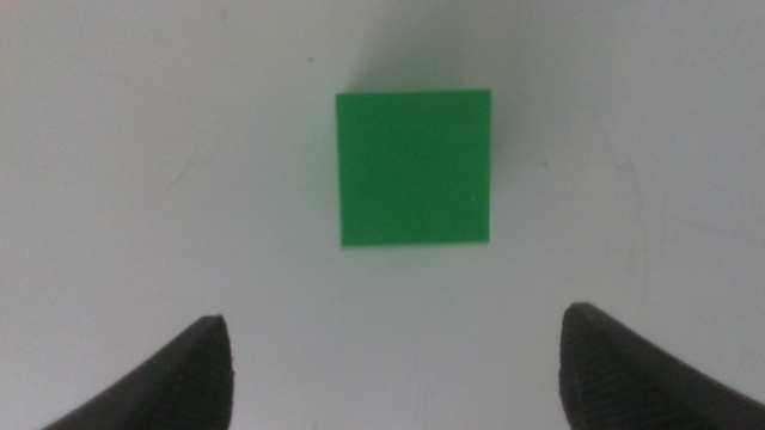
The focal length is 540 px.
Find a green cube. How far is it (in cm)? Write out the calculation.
Position in the image: (412, 135)
Endpoints: (413, 92), (417, 243)
Apparent span = √((417 - 413)² + (243 - 92)²) = 151 px
Real span ≈ 4.8 cm
Depth = focal length × real span / apparent span = 540 × 4.8 / 151 = 17.2 cm
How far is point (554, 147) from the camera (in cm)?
22.1
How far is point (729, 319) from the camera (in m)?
0.24
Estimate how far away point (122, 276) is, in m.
0.22
